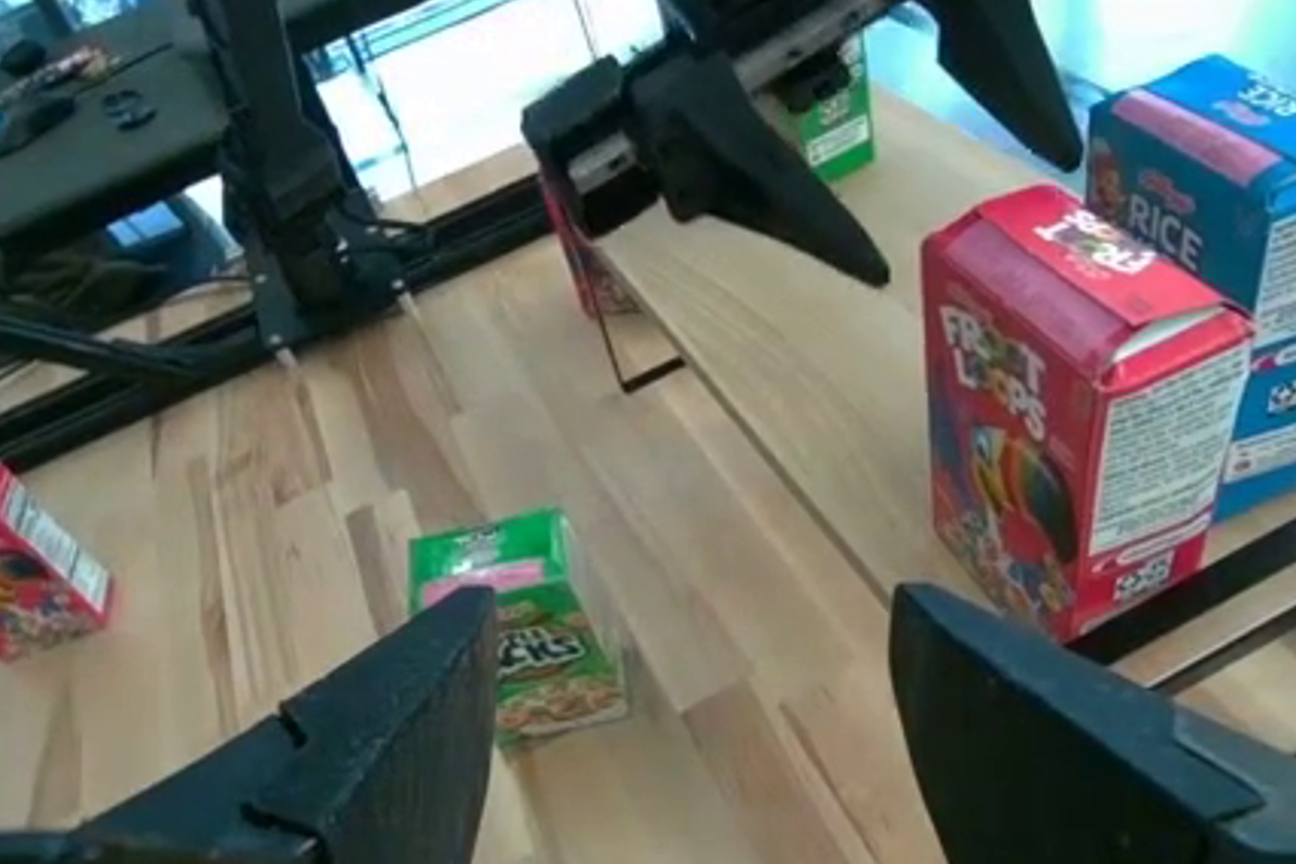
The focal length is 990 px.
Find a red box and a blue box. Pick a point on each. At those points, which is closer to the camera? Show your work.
Red box: at (1084, 342), depth ≈ 21.6 cm
Blue box: at (1245, 177), depth ≈ 24.1 cm
Comparison: 21.6 < 24.1
Closer: red box
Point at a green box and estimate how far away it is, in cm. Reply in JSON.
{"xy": [564, 679], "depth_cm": 46.6}
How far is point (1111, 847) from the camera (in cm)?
6.5
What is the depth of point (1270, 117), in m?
0.25
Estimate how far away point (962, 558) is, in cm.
33.2
